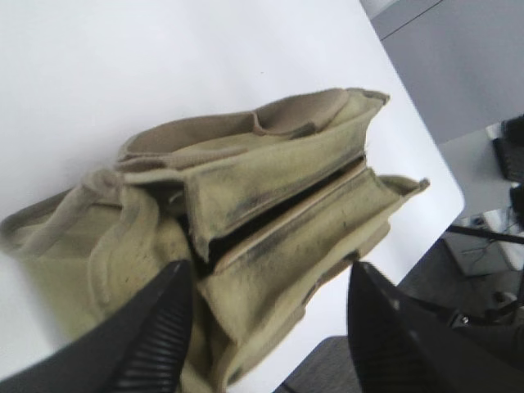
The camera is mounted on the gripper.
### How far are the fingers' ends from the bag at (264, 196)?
Approximately 97 mm

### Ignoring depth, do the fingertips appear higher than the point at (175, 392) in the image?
Yes

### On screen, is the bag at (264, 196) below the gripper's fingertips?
No

